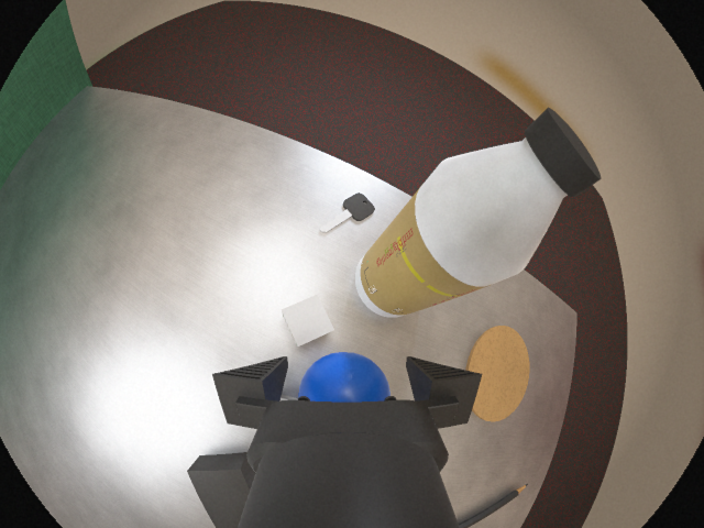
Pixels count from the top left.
Judging by eye, the block at <222, 486> is 9.3 cm from the camera.
Judging by eye, the cube at <307, 320> is 15.0 cm from the camera.
Judging by eye, the coaster at <499, 372> is 19.7 cm from the camera.
Judging by eye, the key at <352, 210> is 21.3 cm from the camera.
Judging by eye, the ball at <344, 380> is 11.8 cm from the camera.
Judging by eye, pixel <211, 105> is 122.8 cm from the camera.
